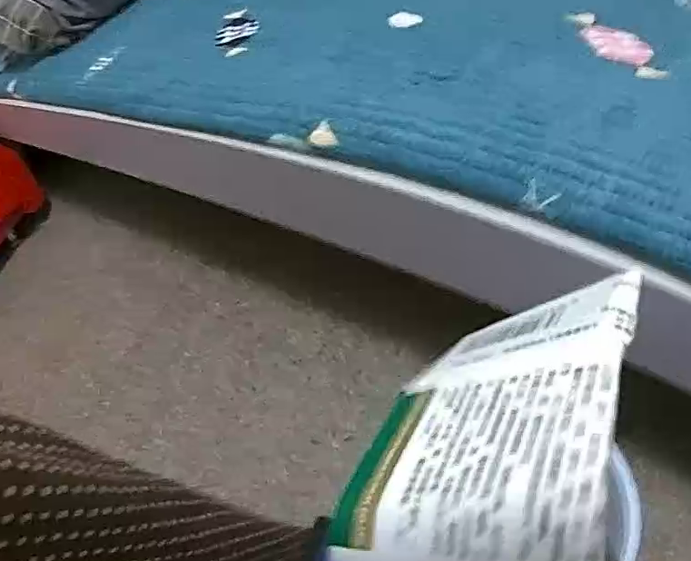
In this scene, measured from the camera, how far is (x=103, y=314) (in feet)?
3.47

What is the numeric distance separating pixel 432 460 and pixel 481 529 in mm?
20

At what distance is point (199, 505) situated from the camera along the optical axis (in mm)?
368

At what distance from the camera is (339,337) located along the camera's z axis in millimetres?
892

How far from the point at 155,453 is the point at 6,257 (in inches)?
32.15

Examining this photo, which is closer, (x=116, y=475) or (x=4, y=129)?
(x=116, y=475)

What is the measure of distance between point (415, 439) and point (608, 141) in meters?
0.42

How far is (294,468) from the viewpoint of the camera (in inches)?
30.61

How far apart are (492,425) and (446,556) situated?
2.6 centimetres

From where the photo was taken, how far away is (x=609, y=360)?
93 millimetres

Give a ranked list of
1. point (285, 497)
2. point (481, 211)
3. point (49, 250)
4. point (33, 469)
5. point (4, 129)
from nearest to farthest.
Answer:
1. point (33, 469)
2. point (481, 211)
3. point (285, 497)
4. point (4, 129)
5. point (49, 250)

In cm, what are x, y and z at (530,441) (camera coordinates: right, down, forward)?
(3.1, 2.7, 8.7)

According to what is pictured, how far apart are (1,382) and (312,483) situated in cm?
76.1

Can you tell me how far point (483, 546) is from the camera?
0.08 metres

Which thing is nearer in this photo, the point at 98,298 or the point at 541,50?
the point at 541,50

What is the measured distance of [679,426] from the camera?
0.67m

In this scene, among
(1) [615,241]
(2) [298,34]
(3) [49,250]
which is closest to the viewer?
(1) [615,241]

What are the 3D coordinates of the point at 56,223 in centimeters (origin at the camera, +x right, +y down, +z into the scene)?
(-74.2, -17.4, 129.7)

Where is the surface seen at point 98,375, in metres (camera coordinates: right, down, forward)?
(-0.470, 0.156, 0.973)

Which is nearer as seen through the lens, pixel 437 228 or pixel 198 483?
pixel 437 228

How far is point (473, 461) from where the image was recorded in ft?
0.30

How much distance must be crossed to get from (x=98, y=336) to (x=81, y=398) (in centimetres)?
13.1

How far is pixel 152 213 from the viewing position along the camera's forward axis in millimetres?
1199
